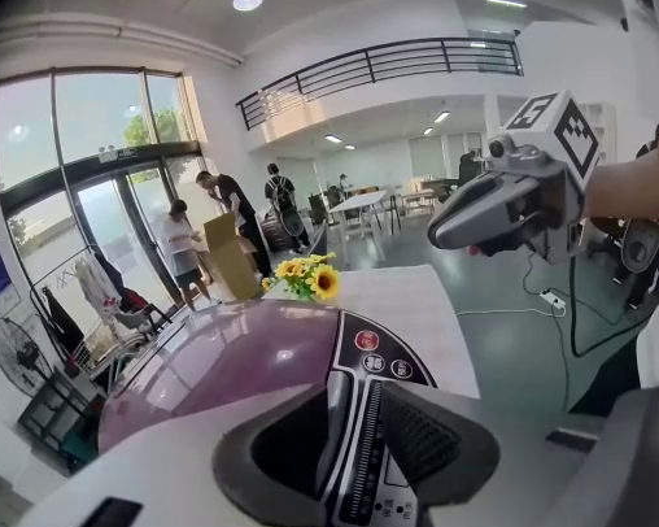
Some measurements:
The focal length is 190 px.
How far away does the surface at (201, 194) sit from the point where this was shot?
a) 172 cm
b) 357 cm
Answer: b
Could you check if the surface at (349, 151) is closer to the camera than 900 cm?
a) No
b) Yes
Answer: b
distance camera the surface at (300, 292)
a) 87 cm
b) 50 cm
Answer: b
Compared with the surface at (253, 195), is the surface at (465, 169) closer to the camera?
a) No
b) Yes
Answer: b
